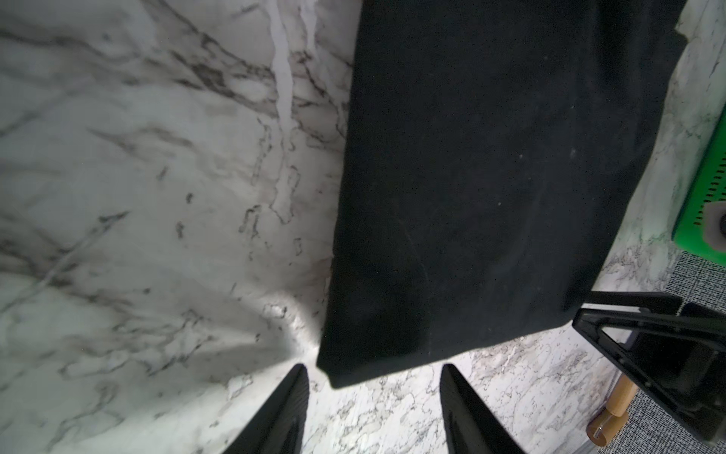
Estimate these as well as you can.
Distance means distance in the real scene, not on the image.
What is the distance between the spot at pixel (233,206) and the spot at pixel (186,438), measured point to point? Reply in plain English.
About 8cm, straight-line.

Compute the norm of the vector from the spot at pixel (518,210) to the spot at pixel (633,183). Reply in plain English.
Just about 14cm.

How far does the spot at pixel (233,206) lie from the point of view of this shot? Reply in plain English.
Its depth is about 8cm.

